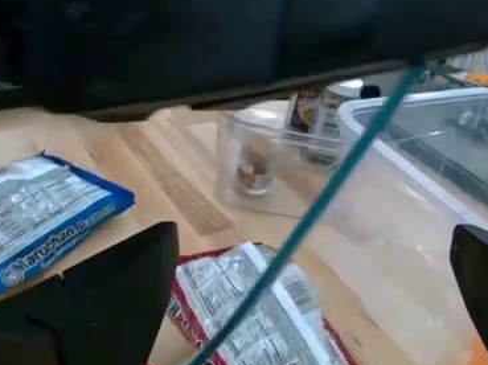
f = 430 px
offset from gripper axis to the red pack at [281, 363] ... left 1 centimetre, down 15 centimetres
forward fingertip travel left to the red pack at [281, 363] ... 11 centimetres
